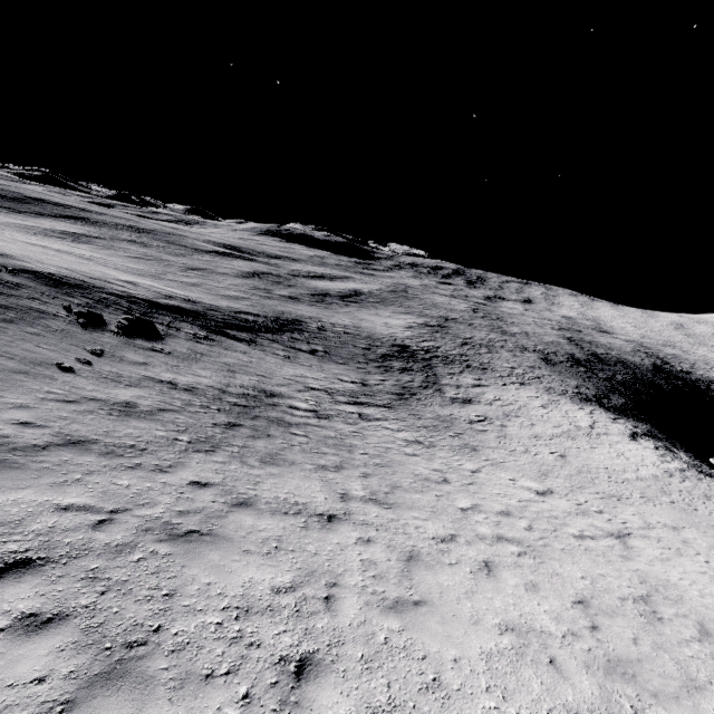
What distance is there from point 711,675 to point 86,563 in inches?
452

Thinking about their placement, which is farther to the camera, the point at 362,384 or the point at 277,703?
the point at 362,384

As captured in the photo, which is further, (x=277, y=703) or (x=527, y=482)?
(x=527, y=482)

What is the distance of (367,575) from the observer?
727 centimetres

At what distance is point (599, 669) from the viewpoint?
641 centimetres

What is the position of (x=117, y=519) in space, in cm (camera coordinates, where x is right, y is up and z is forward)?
(-427, -290, 638)

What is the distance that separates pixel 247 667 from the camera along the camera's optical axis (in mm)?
4574

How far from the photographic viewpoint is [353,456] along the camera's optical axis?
14.3m

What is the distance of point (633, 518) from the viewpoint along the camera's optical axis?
48.5 ft

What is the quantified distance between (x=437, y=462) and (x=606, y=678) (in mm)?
10624

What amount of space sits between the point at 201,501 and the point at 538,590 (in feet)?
26.5

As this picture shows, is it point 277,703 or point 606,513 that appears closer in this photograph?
point 277,703

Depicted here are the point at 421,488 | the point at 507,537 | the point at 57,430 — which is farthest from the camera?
the point at 421,488

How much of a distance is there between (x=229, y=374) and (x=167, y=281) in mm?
26341

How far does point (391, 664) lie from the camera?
5312 mm

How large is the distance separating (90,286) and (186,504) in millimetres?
23971

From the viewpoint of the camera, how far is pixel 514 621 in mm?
7125

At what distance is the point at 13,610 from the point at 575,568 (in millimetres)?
11992

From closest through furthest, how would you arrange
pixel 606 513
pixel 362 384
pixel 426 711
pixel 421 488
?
1. pixel 426 711
2. pixel 421 488
3. pixel 606 513
4. pixel 362 384

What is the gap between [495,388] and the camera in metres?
35.0

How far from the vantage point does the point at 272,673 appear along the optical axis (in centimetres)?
462

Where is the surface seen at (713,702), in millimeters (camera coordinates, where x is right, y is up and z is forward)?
(6287, -6090, 6297)

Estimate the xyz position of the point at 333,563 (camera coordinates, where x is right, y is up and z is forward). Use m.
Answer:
(-0.49, -4.23, 7.29)
